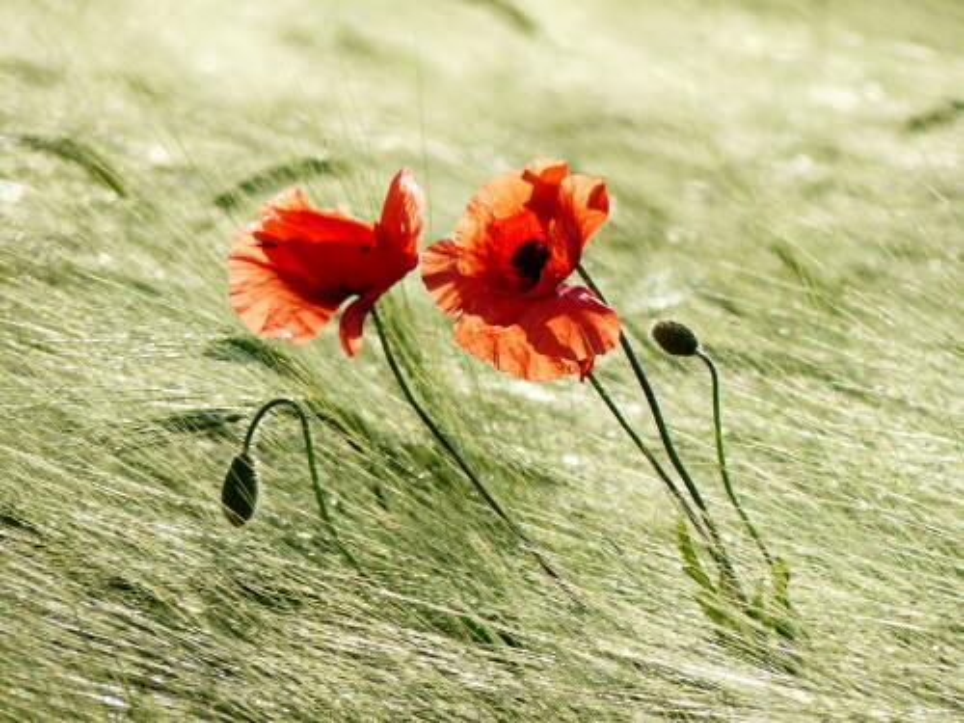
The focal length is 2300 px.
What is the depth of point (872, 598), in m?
0.854
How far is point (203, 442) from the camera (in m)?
0.938
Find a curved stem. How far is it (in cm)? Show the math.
Position in the image: (457, 454)
Endpoints: (373, 311), (577, 600)
Size in the image = √((577 − 373)² + (600 − 311)²) = 354 px
Actual size ≈ 12.9 cm
Distance = focal length × actual size / size in the image = 2300 × 12.9 / 354 = 83.8 cm
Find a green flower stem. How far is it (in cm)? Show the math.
Position in the image: (669, 446)
Endpoints: (581, 265), (739, 592)
Size in the image = √((739 − 581)² + (592 − 265)²) = 363 px
Actual size ≈ 13.5 cm
Distance = focal length × actual size / size in the image = 2300 × 13.5 / 363 = 85.5 cm
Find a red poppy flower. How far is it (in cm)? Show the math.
Position in the image: (525, 274)
Endpoints: (527, 166), (527, 378)
Size in the image = 378 − 166 = 212 px
Actual size ≈ 7.5 cm
Distance = focal length × actual size / size in the image = 2300 × 7.5 / 212 = 81.4 cm
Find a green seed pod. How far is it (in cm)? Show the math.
Position in the image: (240, 490)
Endpoints: (236, 525), (243, 452)
Size in the image = √((243 − 236)² + (525 − 452)²) = 73 px
Actual size ≈ 2.6 cm
Distance = focal length × actual size / size in the image = 2300 × 2.6 / 73 = 81.9 cm
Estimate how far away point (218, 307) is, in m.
0.995
